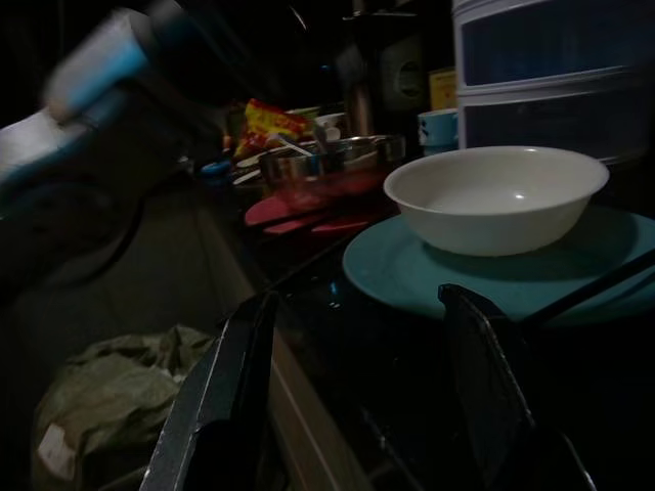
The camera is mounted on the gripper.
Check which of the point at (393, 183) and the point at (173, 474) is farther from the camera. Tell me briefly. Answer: That's the point at (393, 183).
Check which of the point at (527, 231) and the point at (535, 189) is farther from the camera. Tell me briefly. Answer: That's the point at (535, 189).
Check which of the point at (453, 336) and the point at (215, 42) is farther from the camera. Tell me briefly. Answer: That's the point at (215, 42).
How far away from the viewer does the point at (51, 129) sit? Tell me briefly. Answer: 7 in from the camera.
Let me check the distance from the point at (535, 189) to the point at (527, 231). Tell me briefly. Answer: Roughly 4 in in a straight line.
